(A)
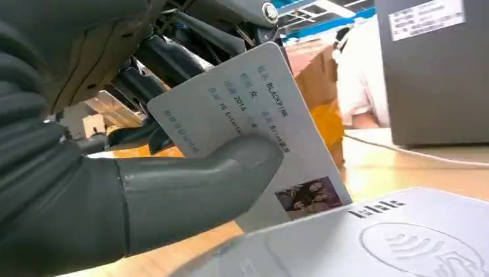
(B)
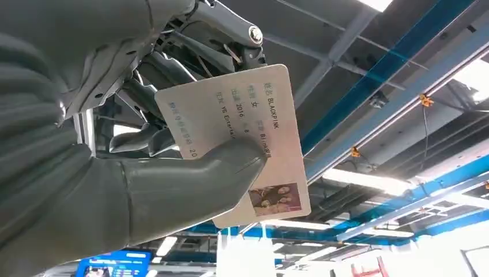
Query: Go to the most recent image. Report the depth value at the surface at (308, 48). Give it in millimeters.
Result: About 2037 millimeters.
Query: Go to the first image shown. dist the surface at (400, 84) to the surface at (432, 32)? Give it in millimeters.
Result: Close to 65 millimeters.
